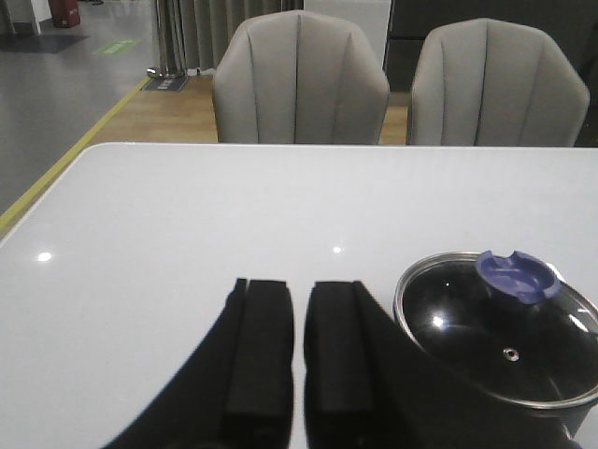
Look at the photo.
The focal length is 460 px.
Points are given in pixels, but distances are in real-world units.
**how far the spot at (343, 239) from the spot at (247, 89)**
distance from the spot at (343, 239) to the spot at (247, 89) is roughly 0.763 m

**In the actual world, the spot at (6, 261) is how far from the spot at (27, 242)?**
Measured point to point, the spot at (6, 261) and the spot at (27, 242) are 0.040 m apart.

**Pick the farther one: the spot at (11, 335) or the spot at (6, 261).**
Measured from the camera, the farther of the spot at (11, 335) and the spot at (6, 261) is the spot at (6, 261).

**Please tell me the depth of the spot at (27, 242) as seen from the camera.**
The spot at (27, 242) lies at roughly 0.595 m from the camera.

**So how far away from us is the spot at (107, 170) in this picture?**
The spot at (107, 170) has a depth from the camera of 0.767 m.

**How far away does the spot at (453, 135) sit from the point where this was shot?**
The camera's distance to the spot at (453, 135) comes out to 1.330 m.

